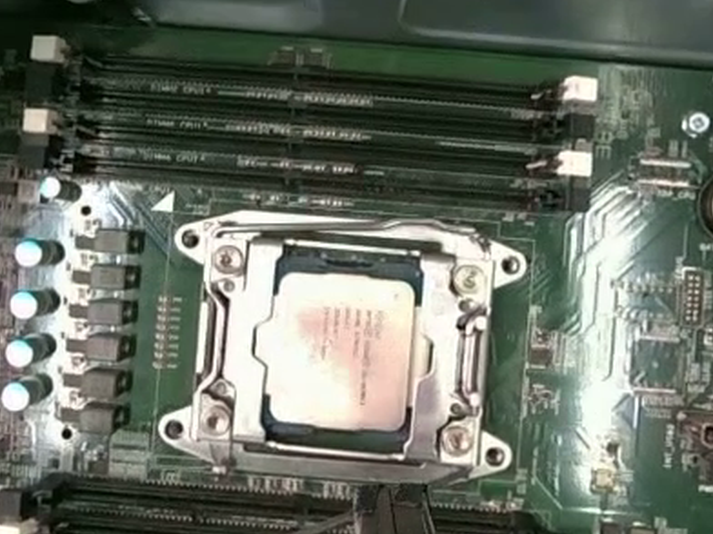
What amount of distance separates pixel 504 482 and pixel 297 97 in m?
0.130

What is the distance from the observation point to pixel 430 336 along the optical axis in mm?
208

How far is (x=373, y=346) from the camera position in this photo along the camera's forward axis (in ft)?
0.681

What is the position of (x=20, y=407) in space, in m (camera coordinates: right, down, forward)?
(-0.097, 0.040, 0.207)

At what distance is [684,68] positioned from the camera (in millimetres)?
218

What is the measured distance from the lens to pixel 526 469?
21.7 centimetres

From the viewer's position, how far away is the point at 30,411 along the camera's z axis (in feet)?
0.707

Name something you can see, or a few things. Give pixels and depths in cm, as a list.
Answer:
- socket (344, 340): 20.7 cm

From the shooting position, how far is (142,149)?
0.698 feet

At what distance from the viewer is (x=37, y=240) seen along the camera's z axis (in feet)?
0.681

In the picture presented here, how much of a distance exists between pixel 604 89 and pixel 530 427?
10.4 centimetres

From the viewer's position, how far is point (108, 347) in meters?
0.208

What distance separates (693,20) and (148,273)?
166mm

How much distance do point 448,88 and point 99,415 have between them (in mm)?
140

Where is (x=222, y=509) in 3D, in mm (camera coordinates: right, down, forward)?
(-39, 71, 214)
